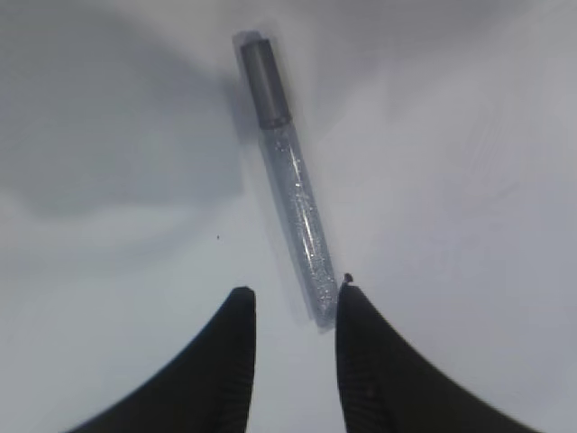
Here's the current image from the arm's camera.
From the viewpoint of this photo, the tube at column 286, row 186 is 18.6cm away.
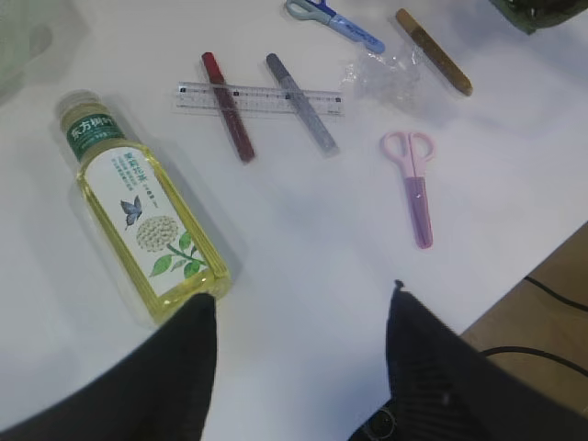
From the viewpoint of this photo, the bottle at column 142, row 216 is 31.8cm away.
